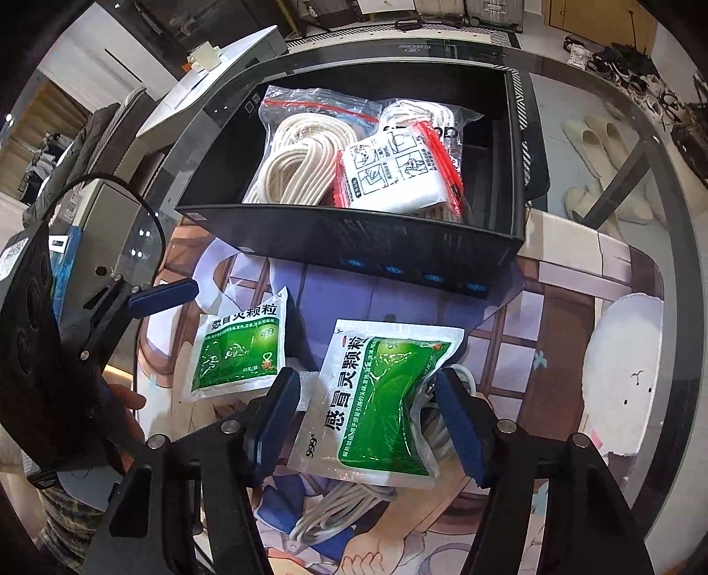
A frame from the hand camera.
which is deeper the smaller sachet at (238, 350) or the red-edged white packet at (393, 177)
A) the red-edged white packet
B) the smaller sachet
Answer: B) the smaller sachet
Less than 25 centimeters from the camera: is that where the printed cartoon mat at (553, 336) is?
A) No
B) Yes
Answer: B) Yes
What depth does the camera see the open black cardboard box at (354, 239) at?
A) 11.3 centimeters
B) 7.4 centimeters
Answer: A) 11.3 centimeters
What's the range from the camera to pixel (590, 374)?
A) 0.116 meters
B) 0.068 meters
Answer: A) 0.116 meters
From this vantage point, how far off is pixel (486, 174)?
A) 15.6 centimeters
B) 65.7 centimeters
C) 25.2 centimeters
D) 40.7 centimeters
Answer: A) 15.6 centimeters
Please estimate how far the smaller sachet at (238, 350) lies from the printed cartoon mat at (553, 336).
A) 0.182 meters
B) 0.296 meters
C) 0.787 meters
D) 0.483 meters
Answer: A) 0.182 meters
